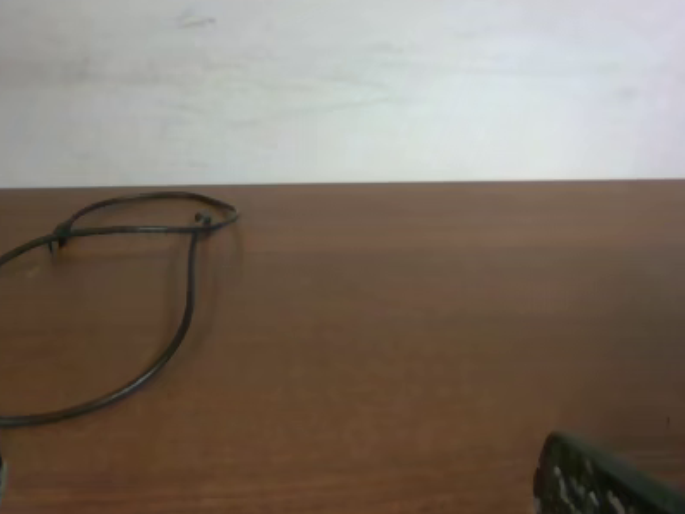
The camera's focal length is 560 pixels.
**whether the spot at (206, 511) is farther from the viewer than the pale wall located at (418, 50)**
no

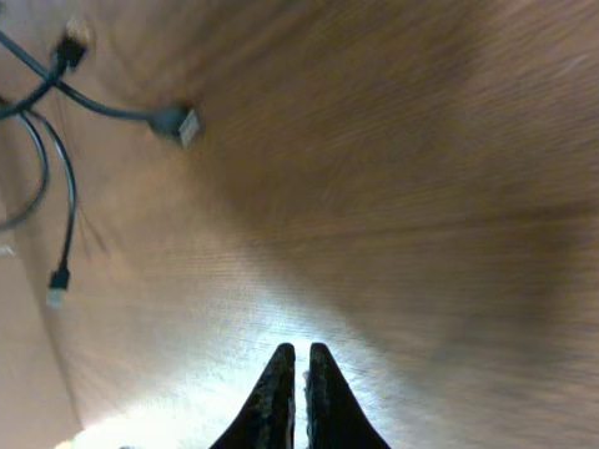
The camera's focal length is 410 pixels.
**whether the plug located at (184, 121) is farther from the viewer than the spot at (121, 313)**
no

